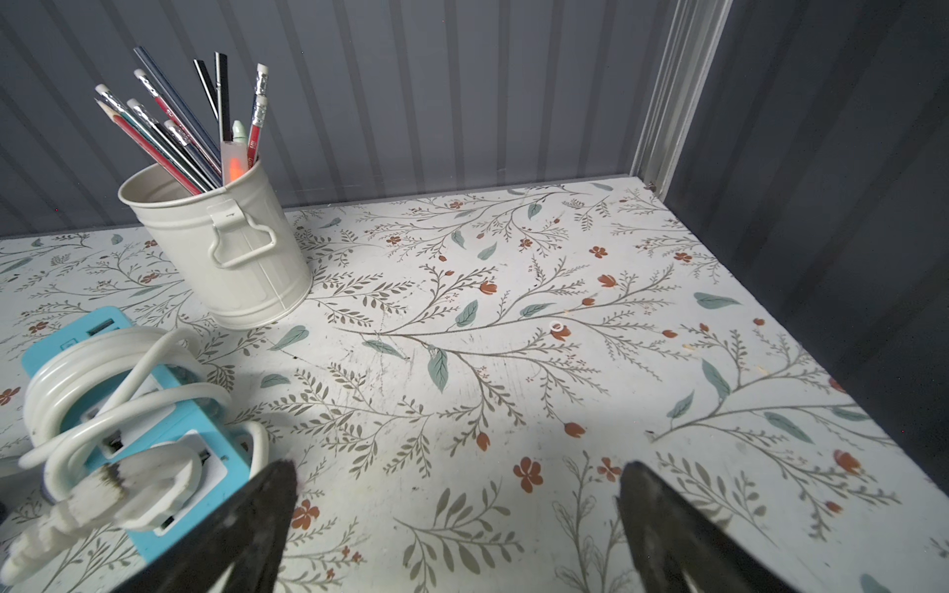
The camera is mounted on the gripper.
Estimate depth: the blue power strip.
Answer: 17.5 centimetres.
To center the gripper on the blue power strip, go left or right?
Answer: Left.
